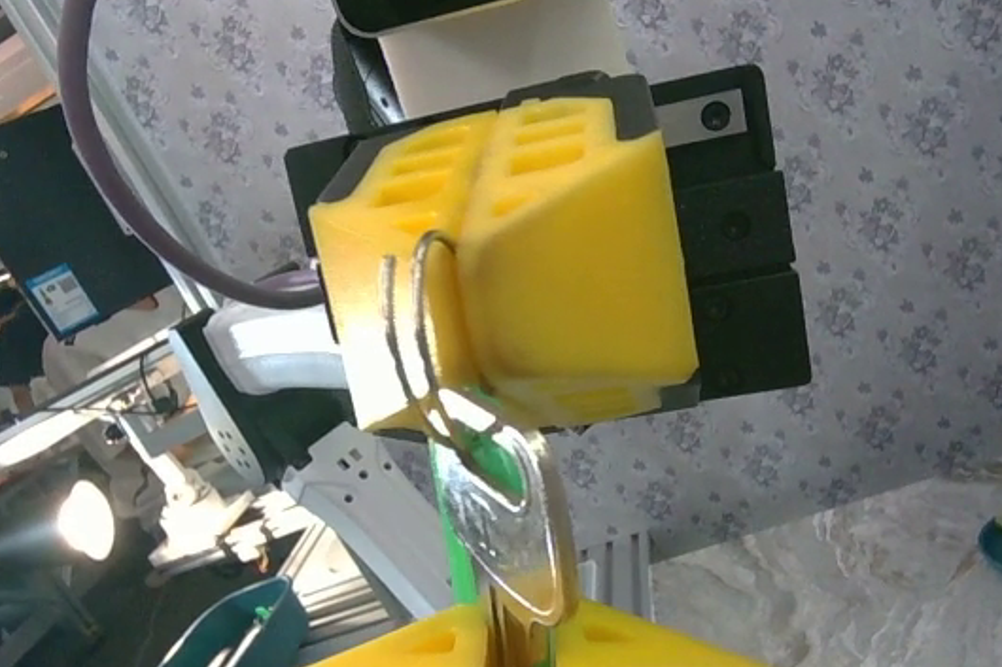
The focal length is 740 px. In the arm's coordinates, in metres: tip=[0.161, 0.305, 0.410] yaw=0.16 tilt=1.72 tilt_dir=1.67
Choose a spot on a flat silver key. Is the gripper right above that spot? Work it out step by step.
Flat silver key: at (524, 514)
Spot straight below the gripper: (521, 633)
Offset right in the picture ≈ 0.009 m
Offset up in the picture ≈ -0.009 m, after correcting for the viewing angle (in raw pixels, the point is above the landing spot)
Picture right, in the arm's axes = (cos(yaw), sin(yaw)) = (cos(0.16), sin(0.16)) = (0.987, 0.159)
Picture up, in the arm's axes = (-sin(yaw), cos(yaw)) = (-0.159, 0.987)
Move = offset right * picture right + offset up * picture up = 0.009 * (0.987, 0.159) + (-0.009) * (-0.159, 0.987) = (0.010, -0.007) m
Goal = tip + move = (0.161, 0.305) + (0.010, -0.007) = (0.171, 0.298) m
Length of the move = sqrt(0.010^2 + (-0.007)^2) = 0.012 m
Lined up (within 0.02 m)? 0.012 < 0.02, so yes
